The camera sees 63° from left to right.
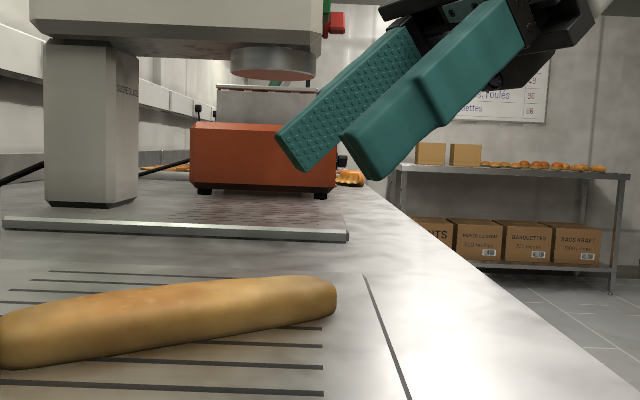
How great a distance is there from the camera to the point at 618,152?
13.740 ft

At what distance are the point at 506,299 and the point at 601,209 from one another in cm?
446.7

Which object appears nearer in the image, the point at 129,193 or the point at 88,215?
the point at 88,215

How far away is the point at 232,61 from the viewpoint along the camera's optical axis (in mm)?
584

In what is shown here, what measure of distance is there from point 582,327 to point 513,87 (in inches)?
124.70

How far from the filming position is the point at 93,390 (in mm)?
164

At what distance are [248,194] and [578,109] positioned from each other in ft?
12.915

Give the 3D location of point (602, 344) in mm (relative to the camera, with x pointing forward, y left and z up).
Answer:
(2736, -1494, -764)

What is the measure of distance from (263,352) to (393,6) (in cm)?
20.5

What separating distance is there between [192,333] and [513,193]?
4331mm

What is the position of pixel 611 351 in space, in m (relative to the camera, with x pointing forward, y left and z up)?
(2.641, -1.488, -0.774)

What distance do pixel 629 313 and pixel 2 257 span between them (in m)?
3.729

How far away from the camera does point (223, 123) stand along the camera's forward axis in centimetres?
91.0

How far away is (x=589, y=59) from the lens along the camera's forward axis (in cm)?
411.2

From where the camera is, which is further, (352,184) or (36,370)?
(352,184)

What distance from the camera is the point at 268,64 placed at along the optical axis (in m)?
0.558

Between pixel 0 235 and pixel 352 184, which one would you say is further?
pixel 352 184

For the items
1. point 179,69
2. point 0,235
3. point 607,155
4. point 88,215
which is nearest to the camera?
point 0,235

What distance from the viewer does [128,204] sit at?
636mm

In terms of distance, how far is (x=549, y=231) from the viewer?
3771mm

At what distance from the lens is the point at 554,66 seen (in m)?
4.116

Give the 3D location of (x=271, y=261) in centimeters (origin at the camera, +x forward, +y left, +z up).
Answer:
(41.9, 3.9, -5.0)

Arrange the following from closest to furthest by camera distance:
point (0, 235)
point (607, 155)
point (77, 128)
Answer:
point (0, 235) < point (77, 128) < point (607, 155)
